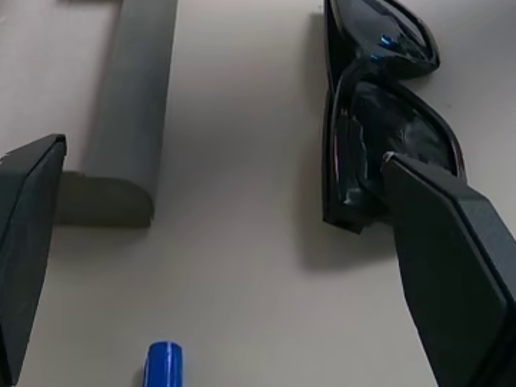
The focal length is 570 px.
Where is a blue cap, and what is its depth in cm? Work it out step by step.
Pixel: (165, 354)
Opposite edges: (145, 368), (182, 368)
Apparent size = 182 - 145 = 37 px
True size ≈ 1.0 cm
Distance = focal length × true size / apparent size = 570 × 1.0 / 37 = 15.4 cm
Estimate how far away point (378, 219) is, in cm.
18.1
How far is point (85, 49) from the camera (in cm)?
26.8
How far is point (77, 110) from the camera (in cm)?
24.0
